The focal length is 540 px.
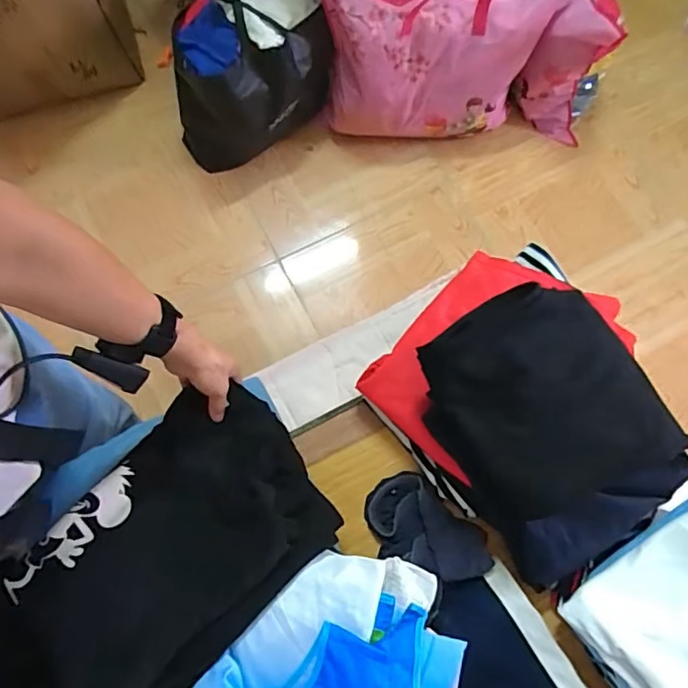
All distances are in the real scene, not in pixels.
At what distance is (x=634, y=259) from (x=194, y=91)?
1163 mm

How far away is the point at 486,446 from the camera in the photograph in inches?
23.94

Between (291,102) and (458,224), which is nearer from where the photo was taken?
(291,102)

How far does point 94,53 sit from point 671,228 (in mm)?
1499

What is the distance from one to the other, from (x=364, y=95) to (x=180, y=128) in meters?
0.478

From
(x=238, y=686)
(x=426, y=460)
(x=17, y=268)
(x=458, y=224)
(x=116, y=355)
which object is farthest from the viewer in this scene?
(x=458, y=224)

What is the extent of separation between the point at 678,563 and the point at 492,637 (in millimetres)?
224

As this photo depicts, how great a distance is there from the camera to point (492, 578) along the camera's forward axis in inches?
25.94

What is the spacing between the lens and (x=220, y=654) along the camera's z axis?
0.579 m

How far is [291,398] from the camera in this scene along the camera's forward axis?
2.469 feet

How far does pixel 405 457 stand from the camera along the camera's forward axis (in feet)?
2.379

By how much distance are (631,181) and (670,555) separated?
3.698ft

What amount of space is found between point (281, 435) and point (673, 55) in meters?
1.636

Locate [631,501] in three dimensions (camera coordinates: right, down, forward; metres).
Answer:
(0.335, 0.185, 0.646)

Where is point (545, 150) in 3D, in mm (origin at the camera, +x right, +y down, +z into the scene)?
(538, -523, 1465)

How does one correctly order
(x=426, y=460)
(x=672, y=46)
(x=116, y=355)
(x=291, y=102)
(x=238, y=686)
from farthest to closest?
(x=672, y=46) → (x=291, y=102) → (x=426, y=460) → (x=238, y=686) → (x=116, y=355)

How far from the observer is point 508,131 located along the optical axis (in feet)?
4.791

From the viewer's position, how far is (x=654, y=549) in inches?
24.87

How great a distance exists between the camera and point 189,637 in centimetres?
59.1

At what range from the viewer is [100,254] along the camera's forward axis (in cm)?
43.0

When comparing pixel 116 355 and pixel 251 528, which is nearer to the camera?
pixel 116 355

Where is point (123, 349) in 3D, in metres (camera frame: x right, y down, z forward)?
(-0.214, 0.005, 0.513)
